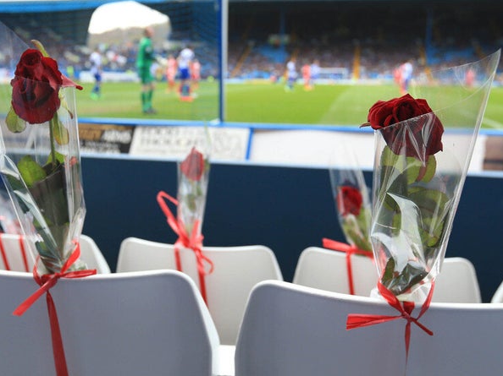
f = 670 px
**Where along the depth axis is the red ribbon bow located at [186, 242], counting from the camera, in cm? Reply in plain English.**
180 cm or so.

**the red ribbon bow located at [186, 242] vs the white plastic seat located at [367, 275], which is bigger irl
Reply in plain English.**
The white plastic seat, by longest dimension.

